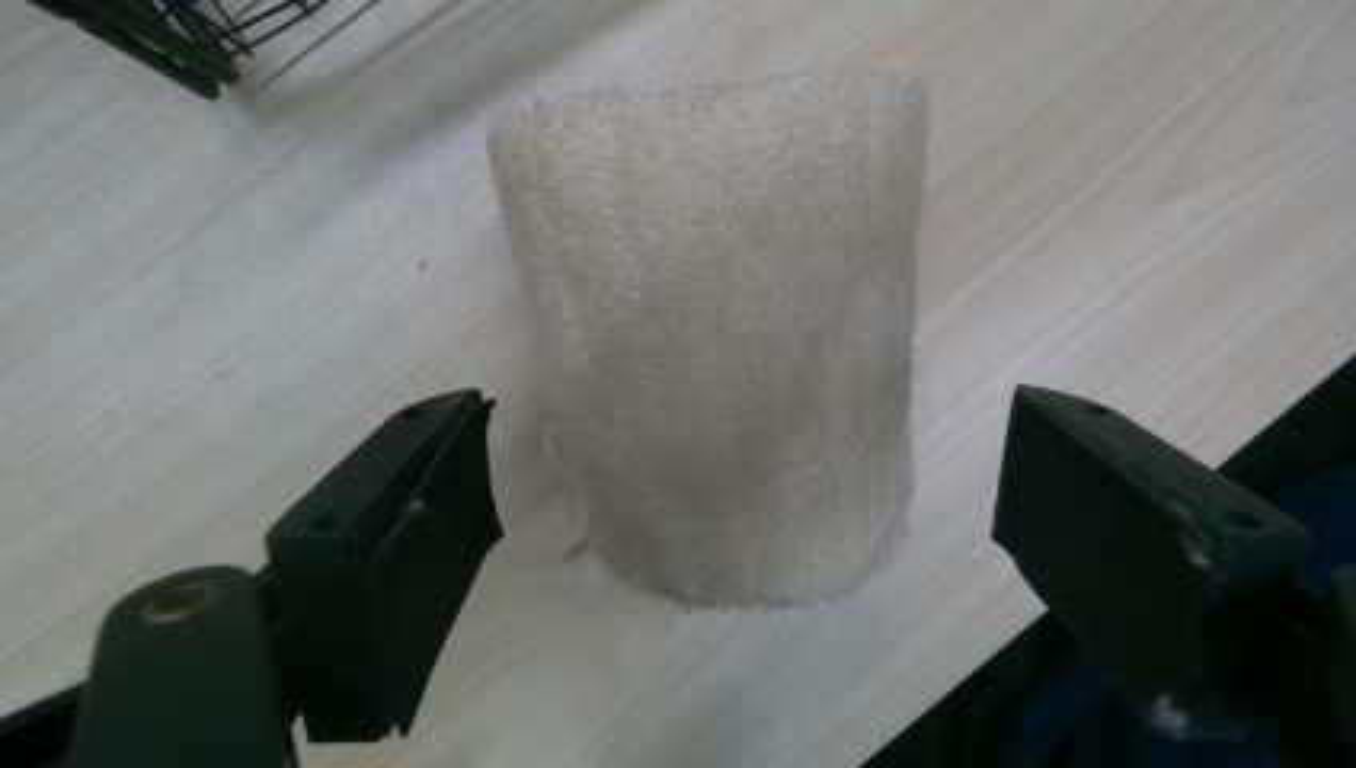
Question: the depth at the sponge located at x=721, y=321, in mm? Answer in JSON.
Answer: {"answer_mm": 88}

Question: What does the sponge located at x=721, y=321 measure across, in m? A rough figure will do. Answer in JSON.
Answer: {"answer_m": 0.05}

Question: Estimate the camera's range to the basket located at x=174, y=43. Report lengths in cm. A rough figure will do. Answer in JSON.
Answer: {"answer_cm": 10}

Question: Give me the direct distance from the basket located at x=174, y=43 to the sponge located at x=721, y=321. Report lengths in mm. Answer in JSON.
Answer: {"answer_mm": 90}

